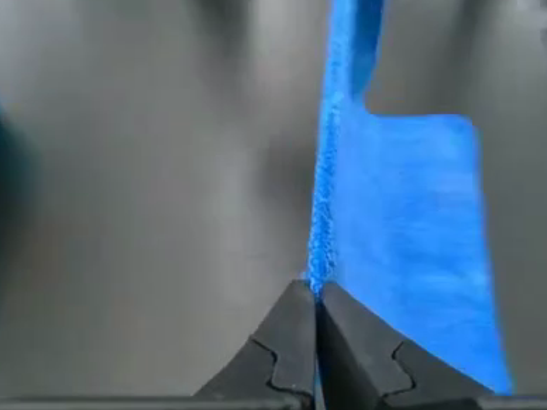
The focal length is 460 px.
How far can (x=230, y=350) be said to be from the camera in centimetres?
30.8

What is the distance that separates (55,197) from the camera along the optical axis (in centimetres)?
39.0

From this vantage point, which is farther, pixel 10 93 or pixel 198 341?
pixel 10 93

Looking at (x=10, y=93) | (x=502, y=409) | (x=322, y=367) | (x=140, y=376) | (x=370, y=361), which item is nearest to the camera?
(x=502, y=409)

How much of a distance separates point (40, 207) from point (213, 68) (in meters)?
0.212

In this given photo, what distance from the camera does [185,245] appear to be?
35.5 cm

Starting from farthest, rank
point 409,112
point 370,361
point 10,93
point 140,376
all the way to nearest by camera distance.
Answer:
1. point 10,93
2. point 409,112
3. point 140,376
4. point 370,361

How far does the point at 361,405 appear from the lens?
0.219 ft

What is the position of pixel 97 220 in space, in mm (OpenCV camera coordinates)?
(-144, 13, 374)

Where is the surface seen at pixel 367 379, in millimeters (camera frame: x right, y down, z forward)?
(13, 25, 64)

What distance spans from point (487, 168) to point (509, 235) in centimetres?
6.4

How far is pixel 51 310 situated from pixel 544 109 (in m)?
0.441

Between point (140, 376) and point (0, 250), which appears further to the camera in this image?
point (0, 250)

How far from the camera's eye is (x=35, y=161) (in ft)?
1.357

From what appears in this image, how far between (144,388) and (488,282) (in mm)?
249

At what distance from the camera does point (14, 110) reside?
1.481 feet

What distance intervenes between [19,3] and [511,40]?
55.4 centimetres

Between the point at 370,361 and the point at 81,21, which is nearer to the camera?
the point at 370,361

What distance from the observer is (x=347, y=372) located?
0.241 ft

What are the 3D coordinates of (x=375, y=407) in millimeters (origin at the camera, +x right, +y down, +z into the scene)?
(14, 28, 61)

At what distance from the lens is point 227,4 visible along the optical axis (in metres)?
0.521

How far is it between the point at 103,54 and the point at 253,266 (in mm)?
303

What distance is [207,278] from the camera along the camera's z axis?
0.339 m
